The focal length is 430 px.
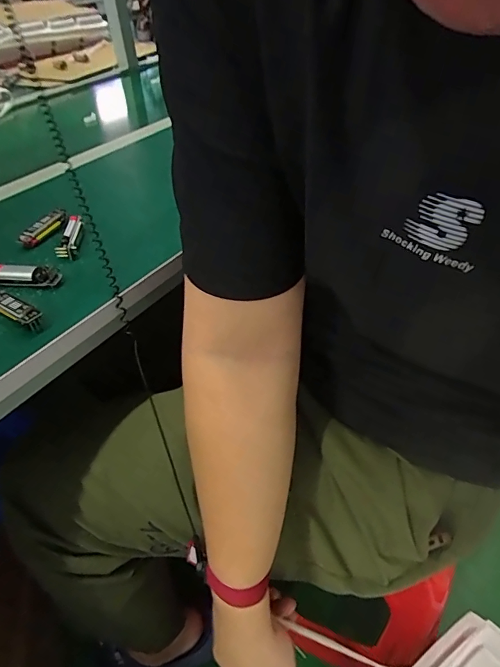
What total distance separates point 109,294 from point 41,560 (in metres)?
0.29

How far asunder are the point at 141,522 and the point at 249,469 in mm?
168

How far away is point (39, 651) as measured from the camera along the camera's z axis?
647 millimetres

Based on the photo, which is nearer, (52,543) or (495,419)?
(495,419)

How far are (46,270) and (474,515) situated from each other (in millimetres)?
459

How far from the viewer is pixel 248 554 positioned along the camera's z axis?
0.34 meters

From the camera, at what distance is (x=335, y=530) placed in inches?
16.09

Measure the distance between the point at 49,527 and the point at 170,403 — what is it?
0.591 ft

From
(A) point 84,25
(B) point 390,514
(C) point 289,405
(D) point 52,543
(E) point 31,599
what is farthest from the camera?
(A) point 84,25

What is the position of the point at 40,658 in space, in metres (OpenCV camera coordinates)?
(-0.333, 0.518, 0.649)

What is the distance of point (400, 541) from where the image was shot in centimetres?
38.6

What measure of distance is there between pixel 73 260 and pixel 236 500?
0.947ft

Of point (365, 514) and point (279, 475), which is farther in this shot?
point (365, 514)

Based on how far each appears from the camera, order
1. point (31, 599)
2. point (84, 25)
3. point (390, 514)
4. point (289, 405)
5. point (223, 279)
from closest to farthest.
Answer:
point (223, 279), point (289, 405), point (390, 514), point (31, 599), point (84, 25)

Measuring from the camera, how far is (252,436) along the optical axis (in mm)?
320

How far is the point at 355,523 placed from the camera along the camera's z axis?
0.40 m

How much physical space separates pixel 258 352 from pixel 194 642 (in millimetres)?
664

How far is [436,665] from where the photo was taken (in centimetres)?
51.0

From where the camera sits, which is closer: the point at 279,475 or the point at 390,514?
the point at 279,475

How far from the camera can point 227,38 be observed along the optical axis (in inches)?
8.33

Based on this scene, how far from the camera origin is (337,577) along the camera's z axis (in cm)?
42.0

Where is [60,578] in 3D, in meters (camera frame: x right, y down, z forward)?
(-0.204, 0.265, 0.445)

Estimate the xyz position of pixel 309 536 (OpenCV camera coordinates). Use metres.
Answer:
(0.056, 0.194, 0.406)
